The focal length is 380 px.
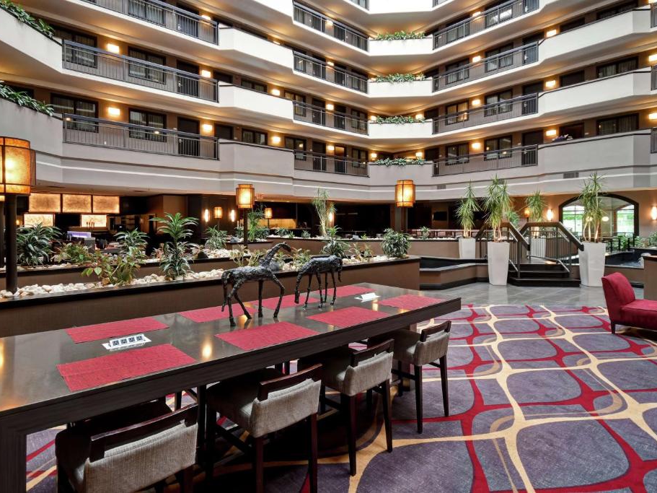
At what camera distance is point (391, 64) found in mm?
21311

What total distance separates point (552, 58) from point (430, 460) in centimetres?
1836

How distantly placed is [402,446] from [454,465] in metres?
0.38

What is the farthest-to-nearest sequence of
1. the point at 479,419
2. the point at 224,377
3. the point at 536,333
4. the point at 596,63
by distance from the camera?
1. the point at 596,63
2. the point at 536,333
3. the point at 479,419
4. the point at 224,377

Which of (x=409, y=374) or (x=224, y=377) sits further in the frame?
(x=409, y=374)

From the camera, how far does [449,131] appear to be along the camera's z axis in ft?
65.4

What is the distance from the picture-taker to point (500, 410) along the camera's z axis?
3.35 m

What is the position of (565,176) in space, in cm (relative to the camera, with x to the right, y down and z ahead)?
(915, -271, 1529)

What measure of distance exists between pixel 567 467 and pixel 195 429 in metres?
2.43

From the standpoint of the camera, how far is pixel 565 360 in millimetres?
4561

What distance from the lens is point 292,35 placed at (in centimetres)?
1793

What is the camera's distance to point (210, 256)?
781cm

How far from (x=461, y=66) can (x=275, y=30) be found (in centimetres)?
928

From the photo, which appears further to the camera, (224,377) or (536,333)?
(536,333)

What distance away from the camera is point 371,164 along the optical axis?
19900 millimetres

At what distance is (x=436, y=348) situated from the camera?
3075mm

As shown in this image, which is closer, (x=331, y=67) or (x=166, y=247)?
(x=166, y=247)

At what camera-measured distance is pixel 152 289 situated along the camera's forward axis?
401 cm

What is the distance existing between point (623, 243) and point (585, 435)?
14920 mm

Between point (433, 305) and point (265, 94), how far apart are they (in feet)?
47.9

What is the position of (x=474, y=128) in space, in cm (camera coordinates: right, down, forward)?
(696, -561, 1865)

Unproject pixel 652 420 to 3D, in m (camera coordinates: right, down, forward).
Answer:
(2.60, 1.40, 3.20)

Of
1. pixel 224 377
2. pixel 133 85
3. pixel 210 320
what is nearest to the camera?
pixel 224 377
